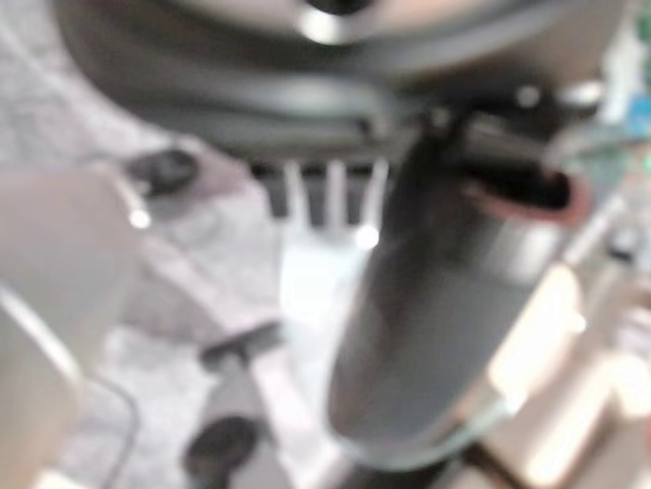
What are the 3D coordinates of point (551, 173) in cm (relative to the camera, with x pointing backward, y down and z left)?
(-5.6, -1.5, -3.8)

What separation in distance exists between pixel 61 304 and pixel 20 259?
0.022 meters

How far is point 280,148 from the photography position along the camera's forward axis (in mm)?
65

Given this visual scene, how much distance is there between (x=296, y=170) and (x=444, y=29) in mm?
78

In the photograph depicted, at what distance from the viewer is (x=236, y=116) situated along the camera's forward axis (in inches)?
2.21

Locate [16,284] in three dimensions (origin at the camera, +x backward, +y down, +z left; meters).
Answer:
(-0.101, 0.009, 0.107)

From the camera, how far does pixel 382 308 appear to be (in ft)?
0.246

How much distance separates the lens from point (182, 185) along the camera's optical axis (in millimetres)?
523

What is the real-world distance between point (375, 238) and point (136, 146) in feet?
1.848

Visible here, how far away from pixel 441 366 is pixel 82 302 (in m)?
0.138

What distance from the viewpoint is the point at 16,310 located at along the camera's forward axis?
0.094 metres

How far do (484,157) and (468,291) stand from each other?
2.5cm

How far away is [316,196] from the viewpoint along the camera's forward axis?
5.12 inches

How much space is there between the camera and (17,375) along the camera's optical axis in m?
0.084

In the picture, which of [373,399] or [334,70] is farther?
[373,399]

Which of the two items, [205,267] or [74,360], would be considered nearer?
[74,360]

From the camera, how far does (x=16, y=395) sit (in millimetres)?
81

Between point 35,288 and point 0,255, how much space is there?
1.7 cm

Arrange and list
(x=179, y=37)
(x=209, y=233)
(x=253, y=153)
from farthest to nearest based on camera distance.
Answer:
(x=209, y=233) > (x=253, y=153) > (x=179, y=37)

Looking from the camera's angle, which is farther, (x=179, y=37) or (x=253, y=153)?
(x=253, y=153)

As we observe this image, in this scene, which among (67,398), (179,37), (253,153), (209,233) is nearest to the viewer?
(179,37)

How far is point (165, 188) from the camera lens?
0.508 metres

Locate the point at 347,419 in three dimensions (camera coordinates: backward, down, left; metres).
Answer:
(-0.095, 0.050, -0.002)
